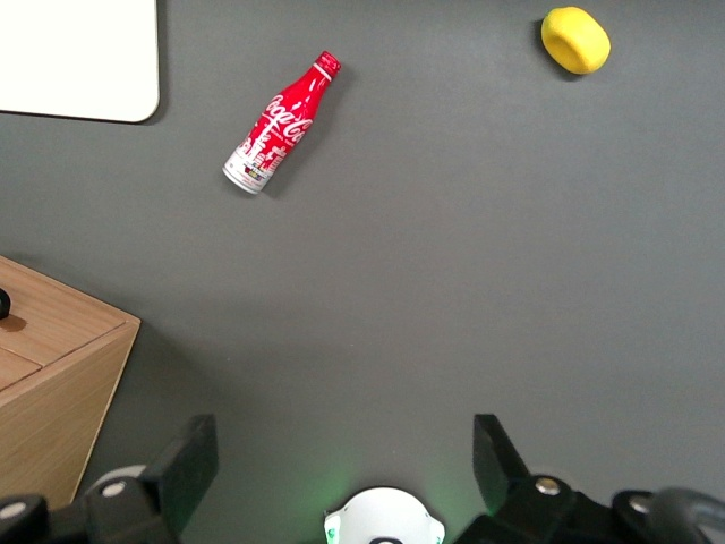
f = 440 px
Measured point to point, the tray seen at (75,57) and the coke bottle seen at (281,124) are 28.2 cm apart.
The scene depth at the coke bottle seen at (281,124) is 49.8 cm.
From where the picture was taken, the spot at (433,33) is about 52.3 cm away.
